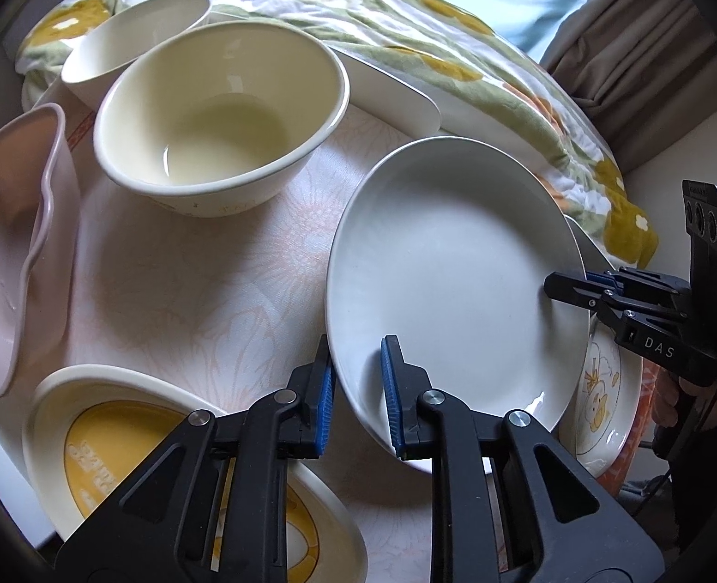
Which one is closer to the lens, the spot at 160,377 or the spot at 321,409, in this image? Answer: Pretty sure it's the spot at 321,409.
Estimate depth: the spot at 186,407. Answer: That's 9.0 cm.
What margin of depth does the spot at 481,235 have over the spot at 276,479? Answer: Just about 10.7 cm.
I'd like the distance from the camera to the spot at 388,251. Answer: About 13.6 cm from the camera.
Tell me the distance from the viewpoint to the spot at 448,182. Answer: 14.7 cm.
